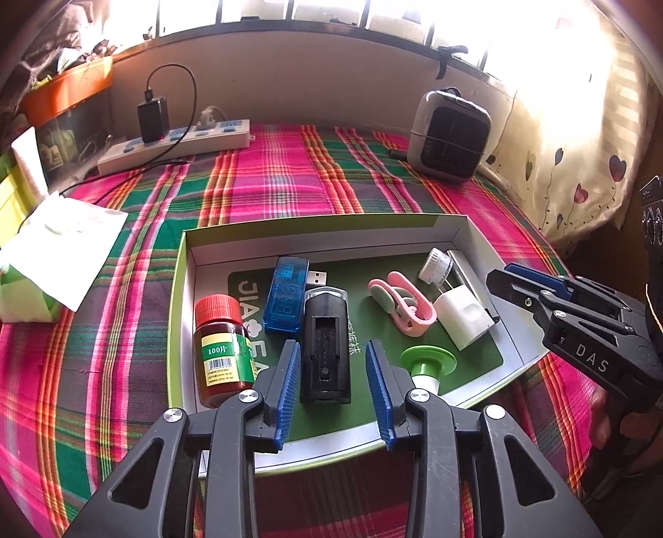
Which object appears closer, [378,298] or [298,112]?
[378,298]

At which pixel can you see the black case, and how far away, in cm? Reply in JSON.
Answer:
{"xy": [325, 343], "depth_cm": 13.0}

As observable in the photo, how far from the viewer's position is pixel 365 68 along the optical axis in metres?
0.36

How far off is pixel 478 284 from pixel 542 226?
0.42m

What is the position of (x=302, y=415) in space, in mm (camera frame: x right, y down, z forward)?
(-15, 72, 123)

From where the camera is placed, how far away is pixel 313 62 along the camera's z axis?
348mm

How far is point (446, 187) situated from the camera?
0.33 m

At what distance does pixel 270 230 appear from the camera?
0.560ft

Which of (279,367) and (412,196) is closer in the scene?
(279,367)

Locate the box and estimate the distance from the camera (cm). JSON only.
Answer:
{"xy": [331, 231], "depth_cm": 18.7}

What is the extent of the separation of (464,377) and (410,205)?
198mm

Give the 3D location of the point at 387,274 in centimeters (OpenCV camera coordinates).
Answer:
(4.4, -0.5, 19.7)

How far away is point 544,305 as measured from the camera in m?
0.11

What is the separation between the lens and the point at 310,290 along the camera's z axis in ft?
0.51

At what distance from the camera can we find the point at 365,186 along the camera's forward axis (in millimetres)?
285

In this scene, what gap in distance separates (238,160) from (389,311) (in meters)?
0.27

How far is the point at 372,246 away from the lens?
207 mm

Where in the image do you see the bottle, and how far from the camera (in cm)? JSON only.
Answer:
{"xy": [221, 352], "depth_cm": 10.7}

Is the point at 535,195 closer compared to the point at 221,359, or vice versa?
the point at 221,359

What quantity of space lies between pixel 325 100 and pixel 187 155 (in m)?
0.29
